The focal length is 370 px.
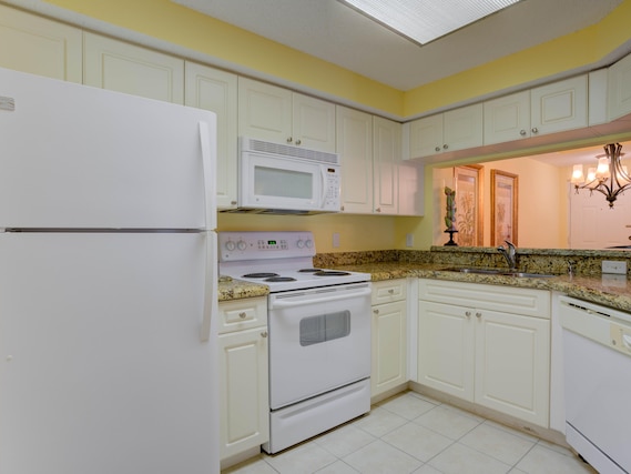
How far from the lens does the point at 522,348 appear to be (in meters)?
2.10

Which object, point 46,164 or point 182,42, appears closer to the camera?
point 46,164

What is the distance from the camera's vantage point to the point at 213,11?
6.28ft

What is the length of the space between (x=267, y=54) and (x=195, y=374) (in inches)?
70.6

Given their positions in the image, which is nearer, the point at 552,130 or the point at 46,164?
the point at 46,164

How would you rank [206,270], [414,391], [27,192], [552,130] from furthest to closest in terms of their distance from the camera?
[414,391] → [552,130] → [206,270] → [27,192]

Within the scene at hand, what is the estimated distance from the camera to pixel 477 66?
8.28 feet

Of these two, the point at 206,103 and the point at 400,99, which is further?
the point at 400,99

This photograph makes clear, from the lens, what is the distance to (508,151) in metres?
2.73

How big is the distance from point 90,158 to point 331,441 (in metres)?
1.86

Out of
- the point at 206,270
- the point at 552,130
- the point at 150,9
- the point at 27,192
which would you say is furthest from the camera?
the point at 552,130

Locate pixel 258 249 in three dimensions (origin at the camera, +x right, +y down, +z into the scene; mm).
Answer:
(-382, 83, 2474)

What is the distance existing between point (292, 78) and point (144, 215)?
4.72ft

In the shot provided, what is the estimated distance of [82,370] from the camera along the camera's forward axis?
117 centimetres

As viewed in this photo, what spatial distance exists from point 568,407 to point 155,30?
2775mm

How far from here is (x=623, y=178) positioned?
3971mm

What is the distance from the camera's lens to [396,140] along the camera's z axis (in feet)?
10.0

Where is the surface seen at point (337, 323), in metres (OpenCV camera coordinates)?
(0.13, 0.52, 2.20)

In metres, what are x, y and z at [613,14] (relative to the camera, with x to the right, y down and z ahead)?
(1.54, -1.14, 1.88)

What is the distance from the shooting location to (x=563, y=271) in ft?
8.07

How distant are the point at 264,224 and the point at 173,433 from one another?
1.51 m

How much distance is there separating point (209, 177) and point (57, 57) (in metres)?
0.94

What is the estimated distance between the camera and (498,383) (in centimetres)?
220
